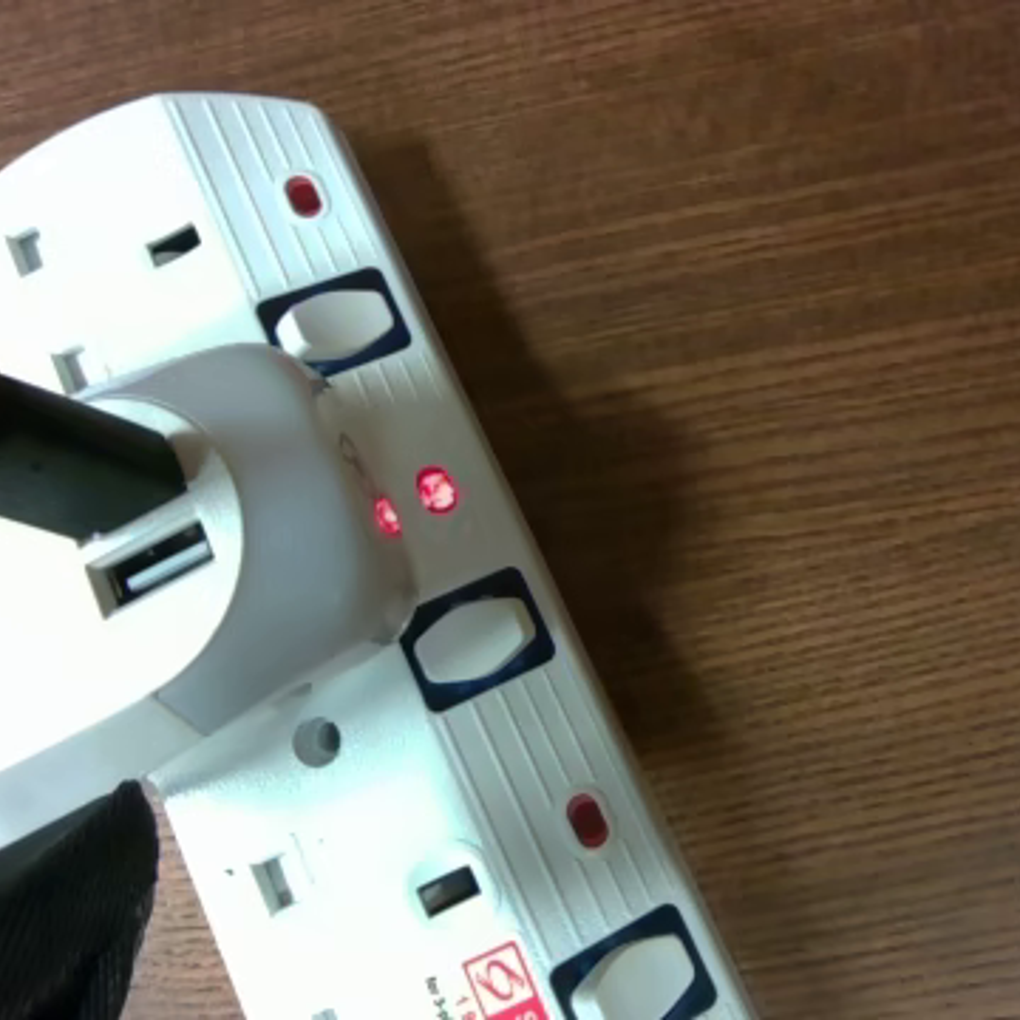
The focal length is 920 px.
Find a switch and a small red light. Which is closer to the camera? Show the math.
Switch: at (658, 978), depth ≈ 12.9 cm
Small red light: at (301, 188), depth ≈ 15.0 cm
Comparison: 12.9 < 15.0
Answer: switch
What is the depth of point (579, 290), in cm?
16.3
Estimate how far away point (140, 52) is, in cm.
18.0
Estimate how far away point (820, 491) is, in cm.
15.5
